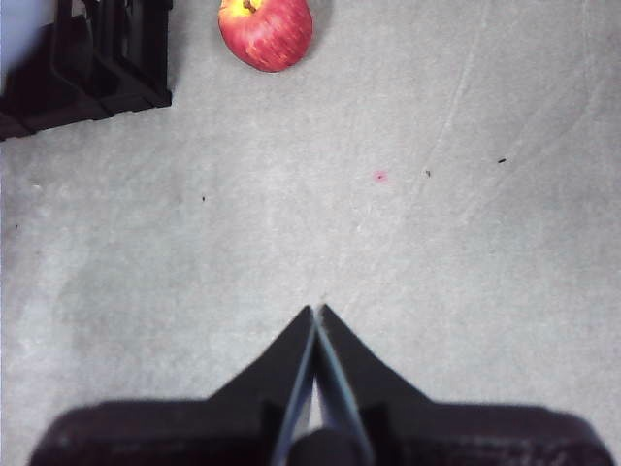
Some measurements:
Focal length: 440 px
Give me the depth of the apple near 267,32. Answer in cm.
34.3 centimetres
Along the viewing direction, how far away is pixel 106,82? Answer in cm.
42.8 centimetres
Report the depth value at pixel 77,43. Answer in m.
0.441 metres
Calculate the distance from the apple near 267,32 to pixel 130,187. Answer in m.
0.198 metres
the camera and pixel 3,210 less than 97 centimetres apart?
Yes
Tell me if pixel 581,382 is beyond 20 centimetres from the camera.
Yes
